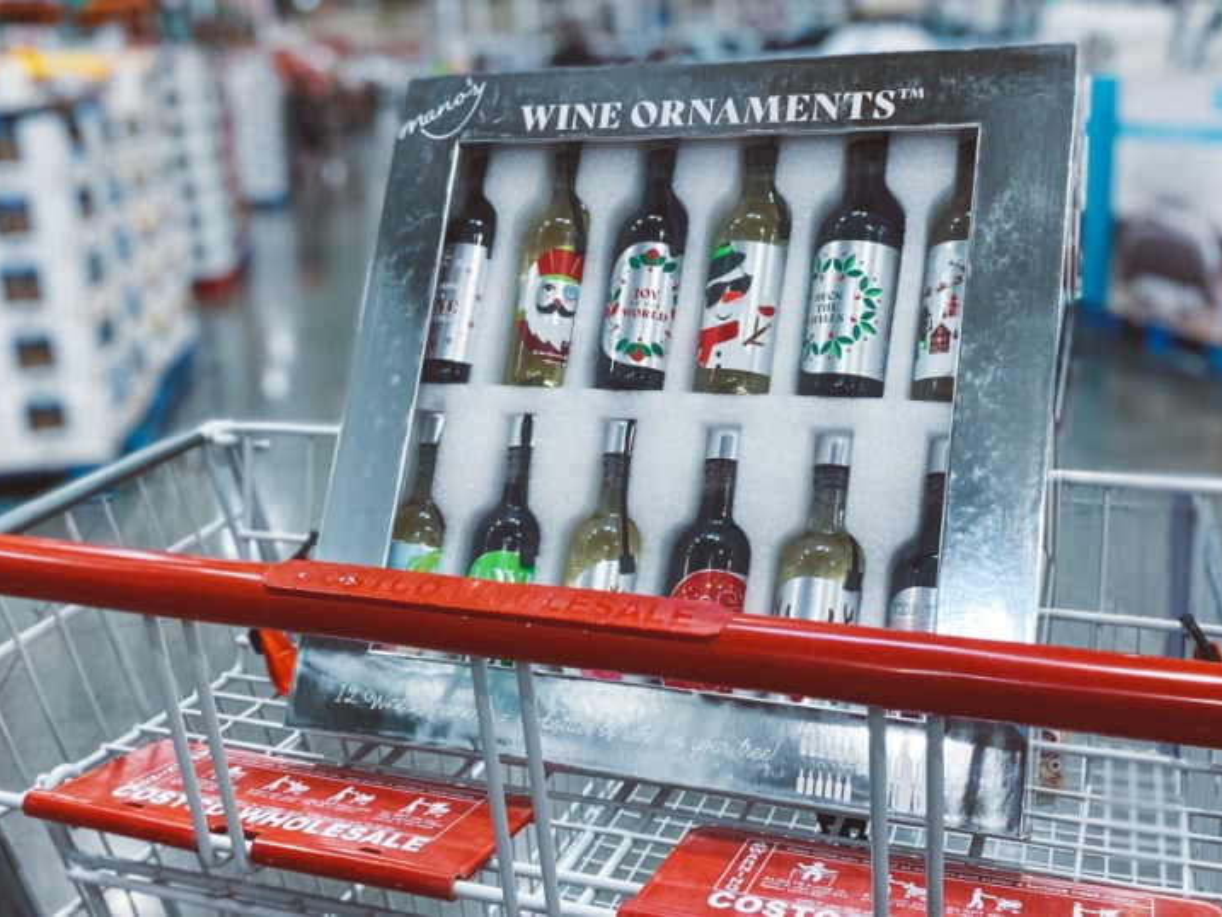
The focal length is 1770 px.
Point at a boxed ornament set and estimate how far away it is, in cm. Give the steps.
Position in the image: (714, 384)
Opposite edges: (302, 650), (1071, 147)
Size in the image = sqrt((1071 - 302)^2 + (650 - 147)^2) = 919 px
Actual size ≈ 41.8 cm
Depth = focal length * actual size / size in the image = 1770 * 41.8 / 919 = 80.5 cm
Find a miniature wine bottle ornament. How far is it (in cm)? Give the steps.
Position in the image: (945, 287)
Opposite edges: (928, 399), (970, 137)
Size in the image = sqrt((970 - 928)^2 + (399 - 137)^2) = 265 px
Actual size ≈ 11.7 cm
Depth = focal length * actual size / size in the image = 1770 * 11.7 / 265 = 78.1 cm
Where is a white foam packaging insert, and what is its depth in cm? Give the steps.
Position in the image: (677, 403)
Opposite edges: (445, 428), (917, 319)
Size in the image = sqrt((917 - 445)^2 + (428 - 319)^2) = 484 px
Actual size ≈ 22.2 cm
Depth = focal length * actual size / size in the image = 1770 * 22.2 / 484 = 81.2 cm
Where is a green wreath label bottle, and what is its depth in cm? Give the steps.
Position in the image: (853, 283)
Opposite edges: (839, 396), (873, 137)
Size in the image = sqrt((873 - 839)^2 + (396 - 137)^2) = 261 px
Actual size ≈ 11.7 cm
Depth = focal length * actual size / size in the image = 1770 * 11.7 / 261 = 79.3 cm
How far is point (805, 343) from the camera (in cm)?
79.7
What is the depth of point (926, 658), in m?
0.592
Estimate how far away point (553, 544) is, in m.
0.821
